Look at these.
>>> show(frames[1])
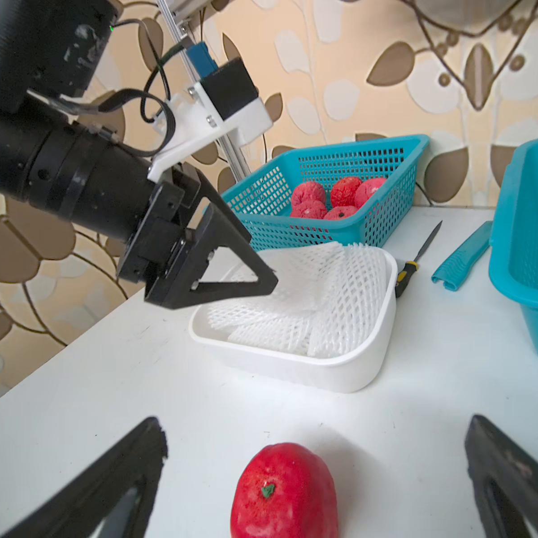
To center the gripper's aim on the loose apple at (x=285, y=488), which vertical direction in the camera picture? down
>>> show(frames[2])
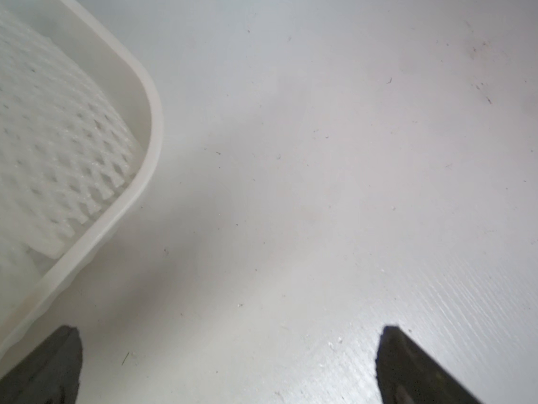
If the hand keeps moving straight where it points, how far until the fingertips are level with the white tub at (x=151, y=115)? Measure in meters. approx. 0.076 m
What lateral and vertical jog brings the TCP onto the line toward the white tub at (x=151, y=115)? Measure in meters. left by 0.036 m, up by 0.040 m
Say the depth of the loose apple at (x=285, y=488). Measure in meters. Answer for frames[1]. approx. 0.195 m
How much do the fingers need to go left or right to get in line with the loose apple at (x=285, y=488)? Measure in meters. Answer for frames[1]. left by 0.017 m
